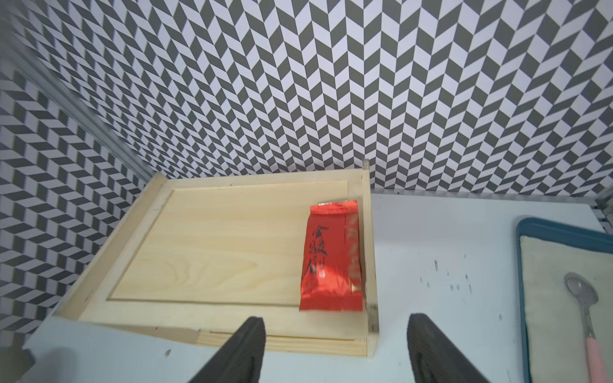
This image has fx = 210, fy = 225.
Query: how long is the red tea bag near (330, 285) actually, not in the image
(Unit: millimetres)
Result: The longest visible dimension of the red tea bag near (330, 285) is 99 millimetres.
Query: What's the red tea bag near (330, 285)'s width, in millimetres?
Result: The red tea bag near (330, 285) has a width of 51 millimetres.
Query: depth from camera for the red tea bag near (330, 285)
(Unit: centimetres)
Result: The red tea bag near (330, 285) has a depth from the camera of 18 centimetres.
